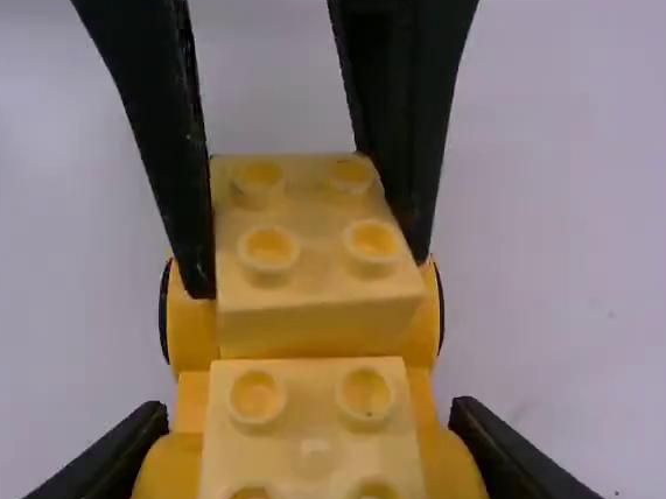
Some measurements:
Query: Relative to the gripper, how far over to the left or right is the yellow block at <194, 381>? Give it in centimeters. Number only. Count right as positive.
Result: -2
